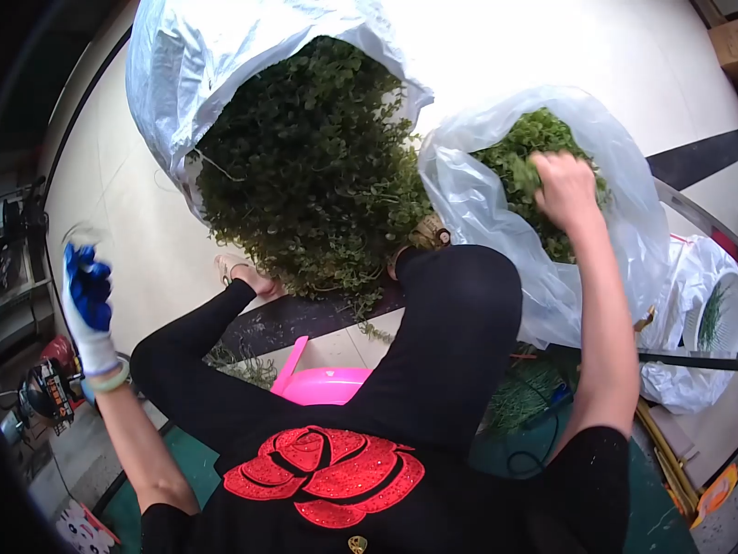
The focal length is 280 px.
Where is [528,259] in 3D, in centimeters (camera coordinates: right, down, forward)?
(24.5, -2.7, 38.5)

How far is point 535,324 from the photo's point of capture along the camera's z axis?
412 millimetres

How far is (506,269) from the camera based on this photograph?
0.273 metres

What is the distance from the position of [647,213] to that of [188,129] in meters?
0.676

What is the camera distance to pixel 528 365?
0.663 meters

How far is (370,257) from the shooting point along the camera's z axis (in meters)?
0.653

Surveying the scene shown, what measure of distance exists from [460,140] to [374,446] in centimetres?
38.0

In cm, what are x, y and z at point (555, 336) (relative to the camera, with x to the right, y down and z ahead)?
(32.1, 10.6, 40.6)

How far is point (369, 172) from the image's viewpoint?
539mm

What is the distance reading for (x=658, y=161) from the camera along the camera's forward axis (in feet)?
1.598

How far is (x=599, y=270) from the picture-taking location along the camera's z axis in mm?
248

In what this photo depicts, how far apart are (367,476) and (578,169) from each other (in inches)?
16.32

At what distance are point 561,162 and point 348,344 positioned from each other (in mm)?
679

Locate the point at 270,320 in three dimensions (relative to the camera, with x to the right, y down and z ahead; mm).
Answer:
(-299, 130, 809)

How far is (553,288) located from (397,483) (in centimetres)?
39.3

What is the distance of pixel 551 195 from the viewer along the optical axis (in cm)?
28.8

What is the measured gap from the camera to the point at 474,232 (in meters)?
0.359

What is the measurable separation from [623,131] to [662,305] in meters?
0.432
